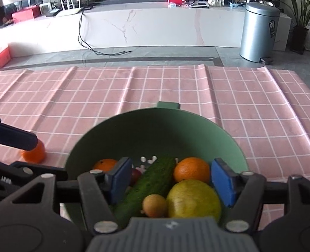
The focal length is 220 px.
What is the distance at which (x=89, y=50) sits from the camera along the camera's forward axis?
1666 millimetres

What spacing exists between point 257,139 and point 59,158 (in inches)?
12.83

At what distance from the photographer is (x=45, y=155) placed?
34.1cm

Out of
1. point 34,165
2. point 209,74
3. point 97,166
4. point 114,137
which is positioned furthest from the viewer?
point 209,74

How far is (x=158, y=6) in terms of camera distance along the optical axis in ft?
4.935

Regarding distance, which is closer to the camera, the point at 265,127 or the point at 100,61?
the point at 265,127

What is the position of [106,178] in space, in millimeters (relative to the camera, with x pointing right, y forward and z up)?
(-23, 99, -24)

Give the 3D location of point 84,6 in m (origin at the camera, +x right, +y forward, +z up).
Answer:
(-0.606, 1.605, 0.972)

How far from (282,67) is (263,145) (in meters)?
1.326

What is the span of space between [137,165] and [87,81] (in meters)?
0.284

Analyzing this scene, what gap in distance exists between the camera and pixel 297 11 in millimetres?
1386

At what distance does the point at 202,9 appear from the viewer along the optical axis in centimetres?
143.3

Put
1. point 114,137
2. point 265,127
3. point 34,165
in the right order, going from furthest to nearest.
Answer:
1. point 265,127
2. point 114,137
3. point 34,165

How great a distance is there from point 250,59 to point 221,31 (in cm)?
31.7

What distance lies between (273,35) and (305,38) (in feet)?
1.760

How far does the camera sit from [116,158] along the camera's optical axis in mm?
301

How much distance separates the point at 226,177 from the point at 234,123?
299 mm

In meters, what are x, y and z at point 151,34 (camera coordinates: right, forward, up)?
(-0.034, 1.584, 0.686)

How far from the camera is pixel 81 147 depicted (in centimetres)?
25.4

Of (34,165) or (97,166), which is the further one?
(97,166)

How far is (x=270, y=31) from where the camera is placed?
4.065 ft

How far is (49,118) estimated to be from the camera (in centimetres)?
41.2

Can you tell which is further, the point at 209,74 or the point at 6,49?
the point at 6,49
